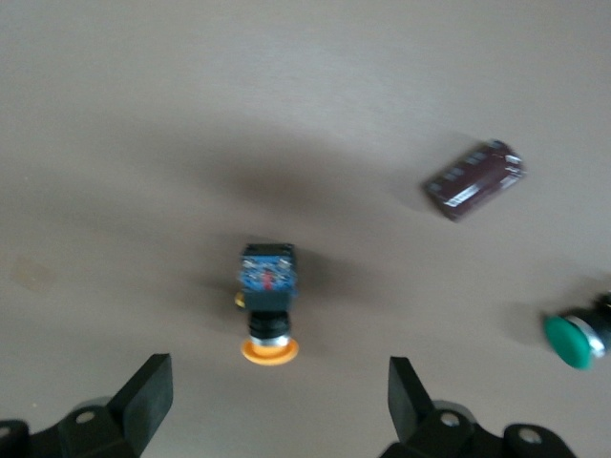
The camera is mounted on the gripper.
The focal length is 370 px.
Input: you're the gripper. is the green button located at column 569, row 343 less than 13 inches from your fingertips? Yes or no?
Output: yes
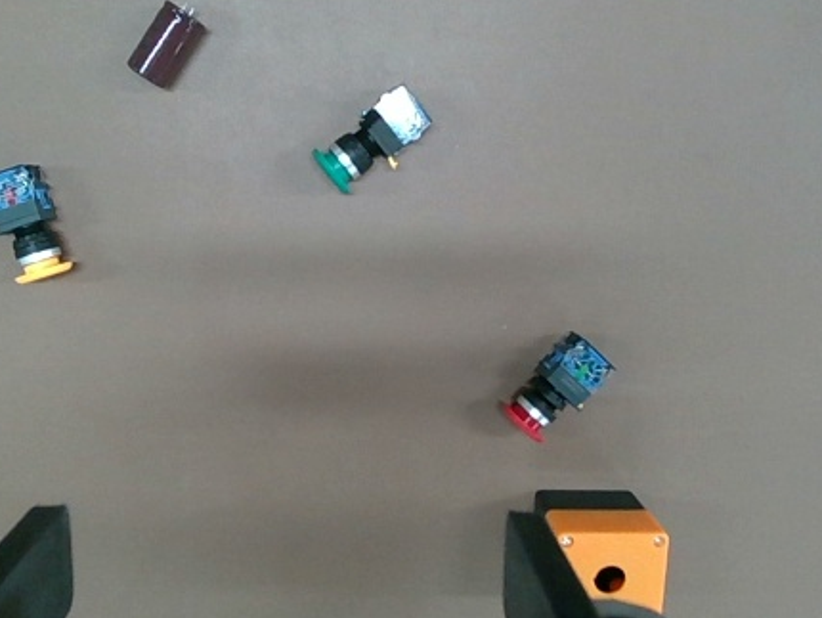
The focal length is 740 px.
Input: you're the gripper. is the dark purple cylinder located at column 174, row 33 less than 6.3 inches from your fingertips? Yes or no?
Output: no
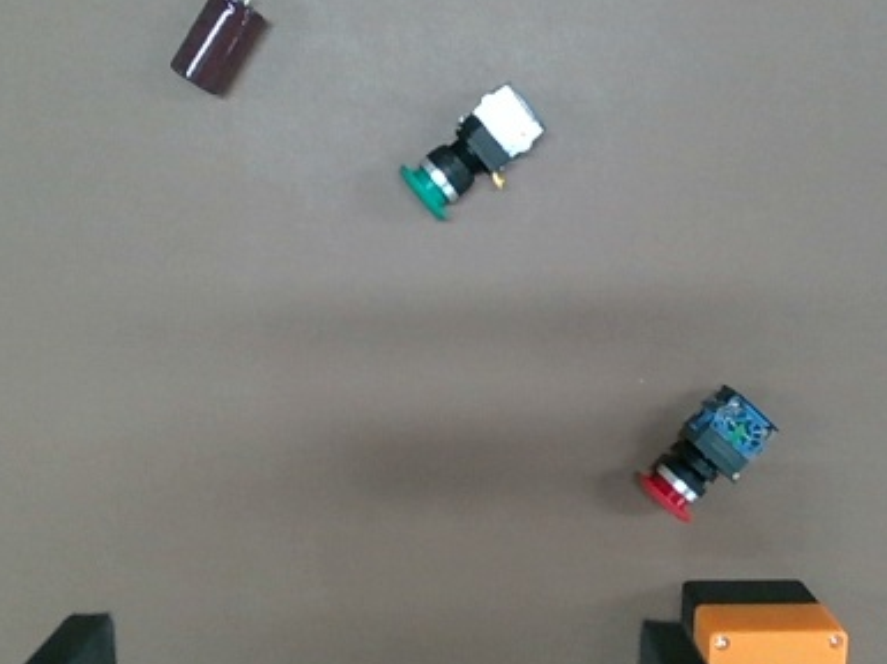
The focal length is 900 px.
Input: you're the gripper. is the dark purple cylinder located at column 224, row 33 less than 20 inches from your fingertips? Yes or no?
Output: yes
